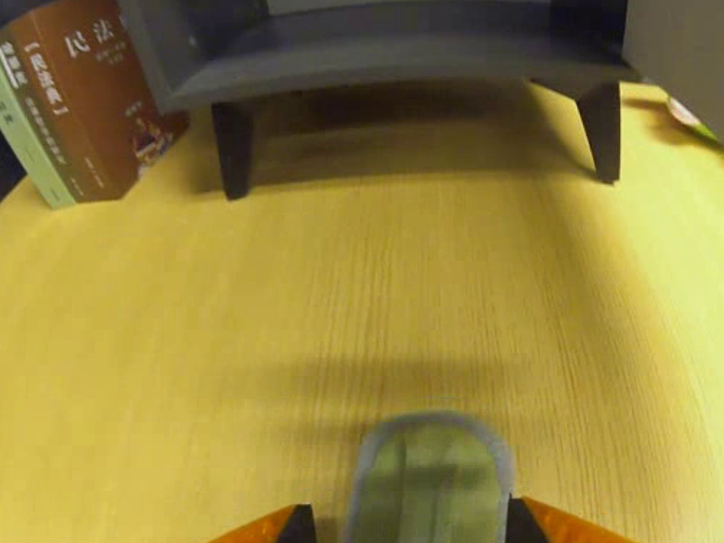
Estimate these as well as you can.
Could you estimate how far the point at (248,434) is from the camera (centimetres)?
Around 23.7 centimetres.
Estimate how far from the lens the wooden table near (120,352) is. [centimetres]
Approximately 29.6 centimetres.
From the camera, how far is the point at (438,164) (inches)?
Maybe 15.7 inches.
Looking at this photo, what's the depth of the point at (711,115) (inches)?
Depth: 7.4 inches.
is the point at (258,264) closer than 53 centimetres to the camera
yes
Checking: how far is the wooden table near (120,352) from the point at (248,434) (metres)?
About 0.129 metres apart.
